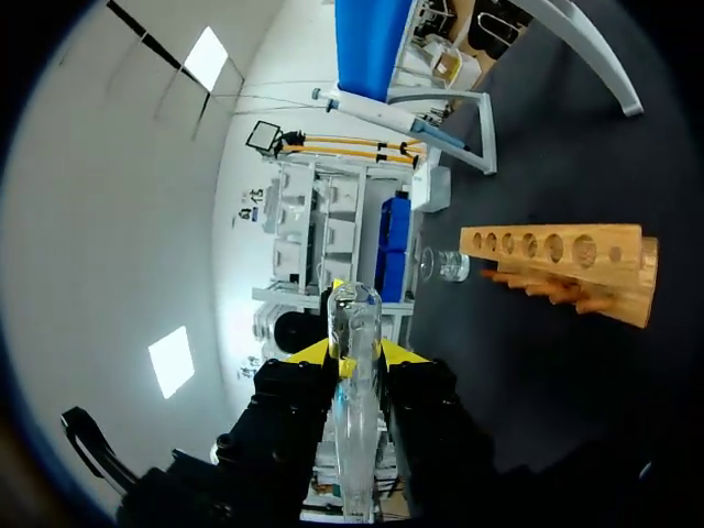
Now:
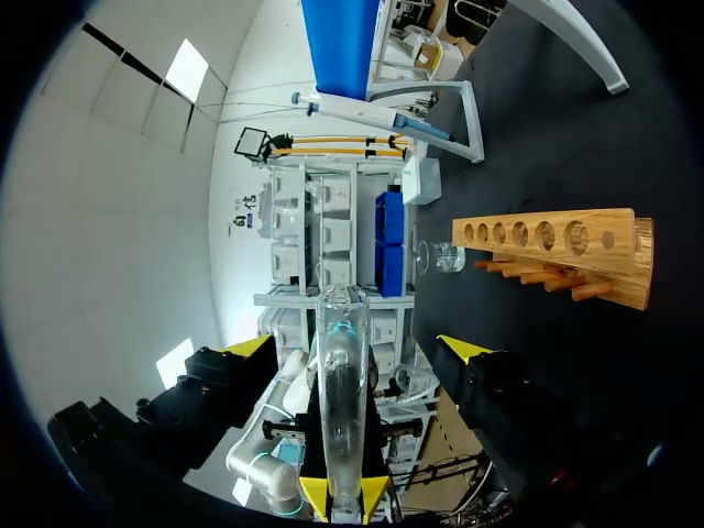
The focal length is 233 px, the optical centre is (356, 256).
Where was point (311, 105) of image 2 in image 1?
[331, 101]
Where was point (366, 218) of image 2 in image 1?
[371, 222]
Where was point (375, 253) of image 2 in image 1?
[377, 258]
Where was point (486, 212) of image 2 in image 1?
[496, 222]
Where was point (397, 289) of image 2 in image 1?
[396, 296]
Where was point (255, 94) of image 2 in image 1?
[271, 88]
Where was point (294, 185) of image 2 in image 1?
[302, 183]
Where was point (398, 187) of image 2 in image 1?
[406, 194]
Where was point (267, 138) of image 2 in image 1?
[280, 133]
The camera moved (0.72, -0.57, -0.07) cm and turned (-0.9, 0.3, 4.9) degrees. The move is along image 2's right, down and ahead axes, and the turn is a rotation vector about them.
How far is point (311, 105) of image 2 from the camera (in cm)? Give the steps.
Same point in image 1: (331, 101)
Lens distortion: too large to triangulate
Depth: about 25.7 cm
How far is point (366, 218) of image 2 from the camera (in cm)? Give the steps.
Same point in image 1: (371, 222)
Lens distortion: small
With the camera's turn undone = (371, 222) rotated by (0.9, -0.3, -4.9) degrees = (367, 217)
Parallax in x = 367 - 366 = 1 px, too small to triangulate
Depth: about 238.2 cm
